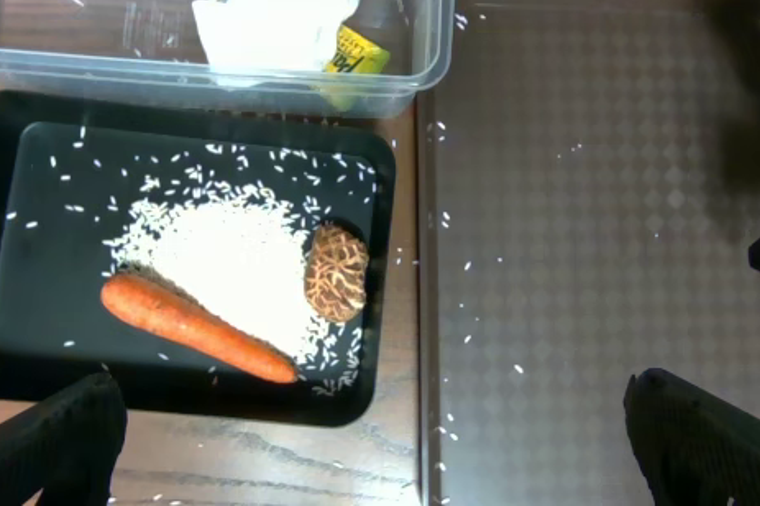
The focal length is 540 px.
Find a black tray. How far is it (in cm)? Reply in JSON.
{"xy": [20, 276], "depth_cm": 35.5}
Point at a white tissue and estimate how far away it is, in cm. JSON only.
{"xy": [268, 30], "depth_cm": 34.2}
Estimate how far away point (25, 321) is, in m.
0.352
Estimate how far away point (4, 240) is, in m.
0.357
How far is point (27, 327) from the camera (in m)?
0.352
